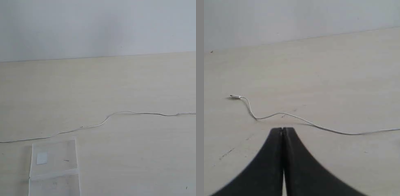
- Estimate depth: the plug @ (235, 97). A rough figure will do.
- 46 centimeters.
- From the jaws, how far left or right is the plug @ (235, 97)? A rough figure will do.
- Left by 10 centimeters.
